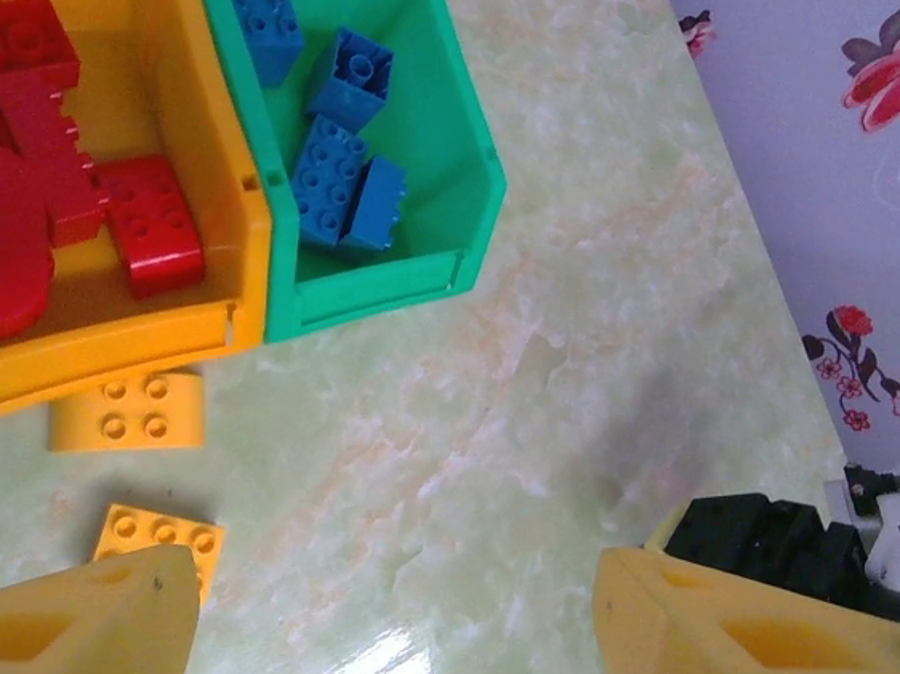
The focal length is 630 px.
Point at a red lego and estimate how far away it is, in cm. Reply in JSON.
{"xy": [154, 231], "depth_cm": 27.2}
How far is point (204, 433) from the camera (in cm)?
28.5
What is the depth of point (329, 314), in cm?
29.2
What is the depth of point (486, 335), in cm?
37.7
